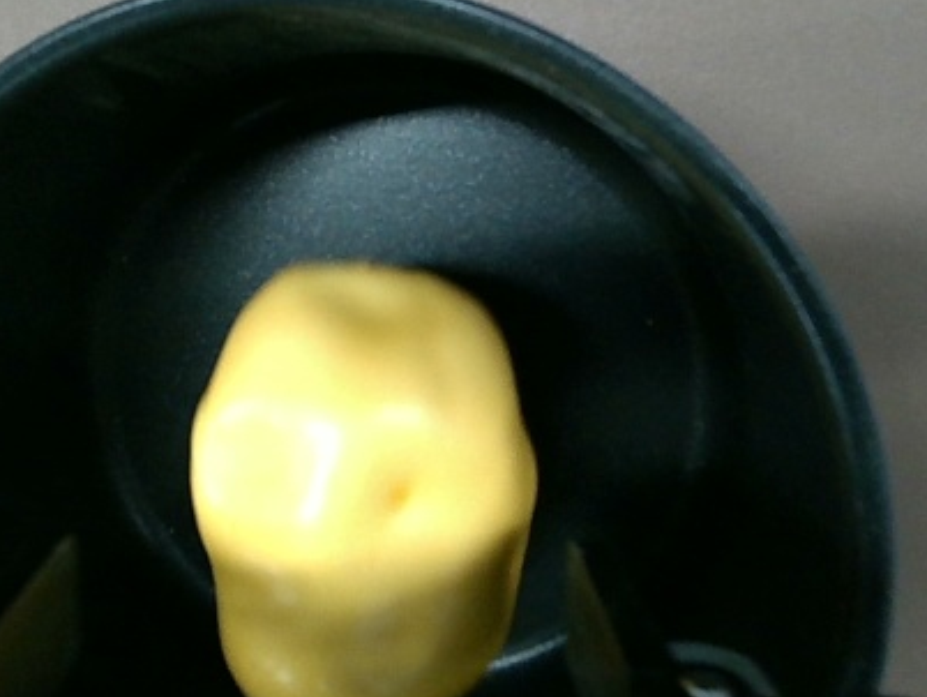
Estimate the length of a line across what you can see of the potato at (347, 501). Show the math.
True span ≈ 5.7 cm
Edge pixels: (200, 532), (534, 463)
Apparent span = √((534 - 200)² + (532 - 463)²) = 341 px
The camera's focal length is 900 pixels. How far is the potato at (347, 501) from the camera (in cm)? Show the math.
Depth = focal length · true span / apparent span = 900 · 5.7 / 341 = 15.0 cm
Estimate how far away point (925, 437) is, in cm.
19.5
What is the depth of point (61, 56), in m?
0.133
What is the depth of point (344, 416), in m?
0.140
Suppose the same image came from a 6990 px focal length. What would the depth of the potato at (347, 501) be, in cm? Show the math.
Depth = focal length · true span / apparent span = 6990 · 5.7 / 341 = 116.8 cm
